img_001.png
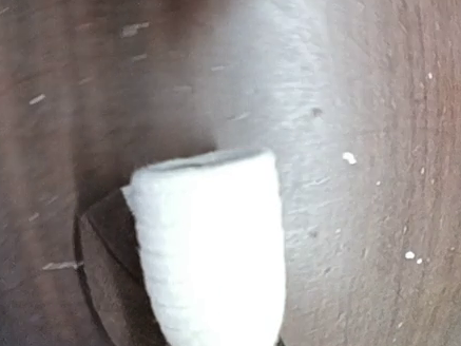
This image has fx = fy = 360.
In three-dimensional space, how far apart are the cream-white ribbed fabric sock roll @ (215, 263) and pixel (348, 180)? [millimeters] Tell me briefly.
Looks like 65 mm.

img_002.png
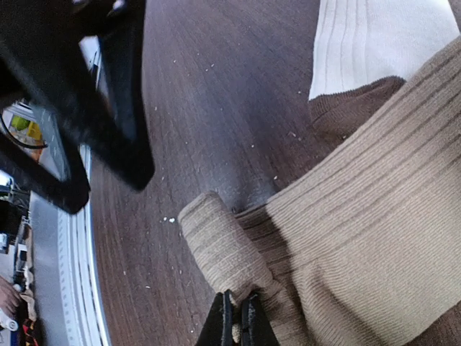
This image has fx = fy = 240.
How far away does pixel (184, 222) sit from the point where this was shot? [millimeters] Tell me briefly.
About 102 mm.

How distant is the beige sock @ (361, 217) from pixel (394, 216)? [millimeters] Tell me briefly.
Around 12 mm, point to point.

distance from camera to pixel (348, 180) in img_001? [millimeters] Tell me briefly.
Approximately 111 mm.

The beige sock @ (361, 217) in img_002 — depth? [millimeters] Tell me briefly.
Around 76 mm.

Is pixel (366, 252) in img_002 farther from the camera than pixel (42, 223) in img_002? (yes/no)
No.

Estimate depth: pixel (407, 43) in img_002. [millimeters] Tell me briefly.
It's 73 mm away.

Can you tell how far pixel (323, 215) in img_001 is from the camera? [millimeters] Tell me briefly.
110 mm, roughly.

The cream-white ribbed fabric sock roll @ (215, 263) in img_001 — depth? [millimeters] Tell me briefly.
62 mm or so.

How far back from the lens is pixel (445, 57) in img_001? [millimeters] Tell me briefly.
It's 117 mm away.

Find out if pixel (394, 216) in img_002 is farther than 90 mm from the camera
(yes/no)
No.

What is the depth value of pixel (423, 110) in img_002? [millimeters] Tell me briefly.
65 mm or so.

